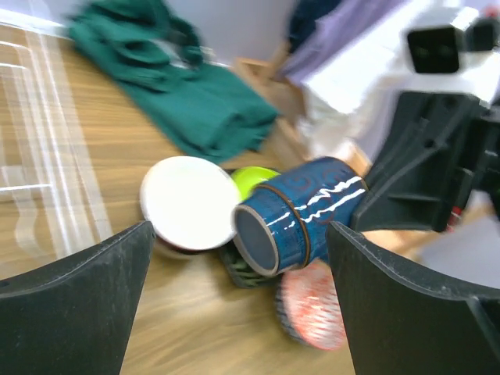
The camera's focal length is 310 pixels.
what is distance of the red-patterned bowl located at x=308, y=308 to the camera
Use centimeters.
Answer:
40.6 centimeters.
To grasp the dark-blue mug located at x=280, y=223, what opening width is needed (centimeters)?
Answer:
6.0 centimeters.
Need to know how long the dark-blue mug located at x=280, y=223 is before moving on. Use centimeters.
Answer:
10.1 centimeters.
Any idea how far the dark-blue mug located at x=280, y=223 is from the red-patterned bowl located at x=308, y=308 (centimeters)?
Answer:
26.4 centimeters.
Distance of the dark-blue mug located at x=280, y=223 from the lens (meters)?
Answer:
0.187 meters.
